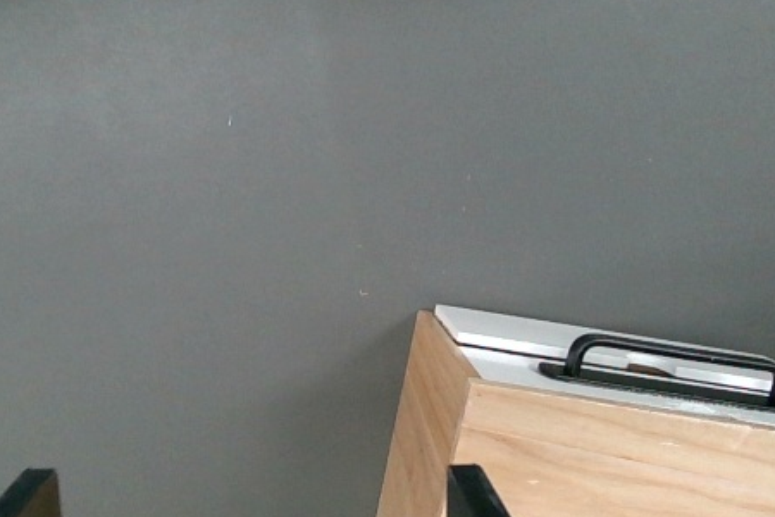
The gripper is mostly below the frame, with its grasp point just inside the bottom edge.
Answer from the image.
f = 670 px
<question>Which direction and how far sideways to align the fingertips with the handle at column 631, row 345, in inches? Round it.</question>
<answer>In the left-right direction, the handle at column 631, row 345 is displaced from the claw by 11 inches to the right.</answer>
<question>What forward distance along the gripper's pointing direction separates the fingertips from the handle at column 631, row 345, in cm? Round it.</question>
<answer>Ignoring sideways offset, the handle at column 631, row 345 is ahead of the fingertips along the gripper's pointing direction by 36 centimeters.</answer>
